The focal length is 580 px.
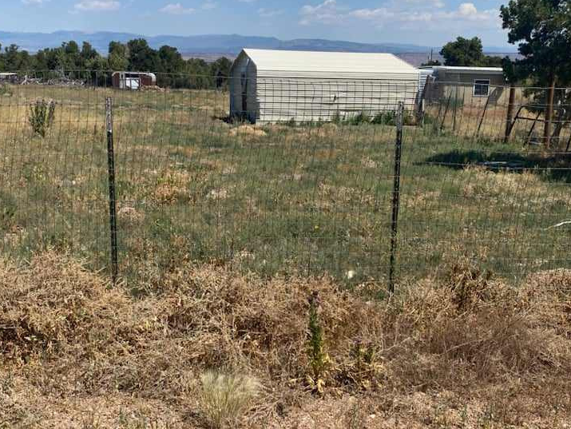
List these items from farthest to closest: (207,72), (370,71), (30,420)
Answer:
1. (207,72)
2. (370,71)
3. (30,420)

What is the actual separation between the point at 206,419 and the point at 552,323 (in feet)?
9.98

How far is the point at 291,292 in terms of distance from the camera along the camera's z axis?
4.83 meters

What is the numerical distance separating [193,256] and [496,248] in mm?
3566

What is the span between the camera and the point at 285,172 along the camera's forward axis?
11268mm

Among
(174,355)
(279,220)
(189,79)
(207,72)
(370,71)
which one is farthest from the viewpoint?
(207,72)

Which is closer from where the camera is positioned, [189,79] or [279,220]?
[189,79]

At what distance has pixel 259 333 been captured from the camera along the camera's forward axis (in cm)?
456

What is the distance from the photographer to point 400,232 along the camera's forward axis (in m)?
7.82

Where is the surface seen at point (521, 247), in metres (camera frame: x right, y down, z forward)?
(2.89, 0.40, 7.32)

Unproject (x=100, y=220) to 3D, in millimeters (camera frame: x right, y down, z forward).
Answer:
(-2466, 73, 7671)

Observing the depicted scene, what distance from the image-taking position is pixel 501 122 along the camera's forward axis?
1967 centimetres

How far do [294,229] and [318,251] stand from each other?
0.94 metres

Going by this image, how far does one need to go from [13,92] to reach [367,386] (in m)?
8.04

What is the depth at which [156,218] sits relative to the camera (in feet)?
26.4

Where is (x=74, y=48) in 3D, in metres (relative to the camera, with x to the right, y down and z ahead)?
(-21.18, -16.69, 57.39)

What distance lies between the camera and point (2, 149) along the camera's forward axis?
448 inches

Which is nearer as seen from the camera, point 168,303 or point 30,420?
point 30,420

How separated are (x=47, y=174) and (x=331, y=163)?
627 centimetres

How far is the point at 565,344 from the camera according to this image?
467 centimetres

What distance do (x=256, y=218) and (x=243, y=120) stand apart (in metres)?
14.1

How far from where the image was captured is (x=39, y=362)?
13.7 feet

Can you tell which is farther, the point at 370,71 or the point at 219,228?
the point at 370,71
